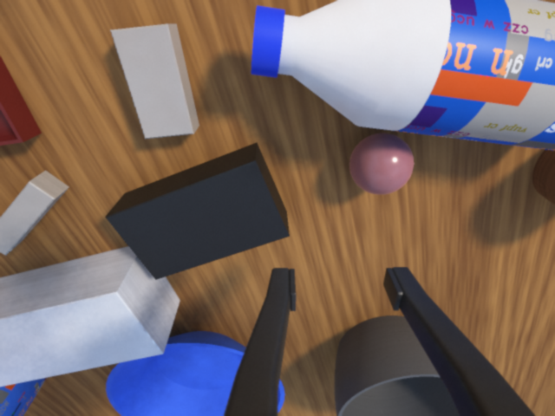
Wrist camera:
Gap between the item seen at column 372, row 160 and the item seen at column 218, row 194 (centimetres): 5.2
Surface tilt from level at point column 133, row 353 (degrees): 0
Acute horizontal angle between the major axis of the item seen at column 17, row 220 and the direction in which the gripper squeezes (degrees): 41
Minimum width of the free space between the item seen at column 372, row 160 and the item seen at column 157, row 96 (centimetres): 10.1
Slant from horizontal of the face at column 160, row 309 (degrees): 90
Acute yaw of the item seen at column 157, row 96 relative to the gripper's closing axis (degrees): 86
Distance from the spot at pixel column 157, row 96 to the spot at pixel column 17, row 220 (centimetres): 14.0
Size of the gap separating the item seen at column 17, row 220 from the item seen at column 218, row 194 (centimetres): 3.9
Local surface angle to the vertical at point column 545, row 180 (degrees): 4
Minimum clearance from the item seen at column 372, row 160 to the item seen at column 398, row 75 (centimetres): 0.9
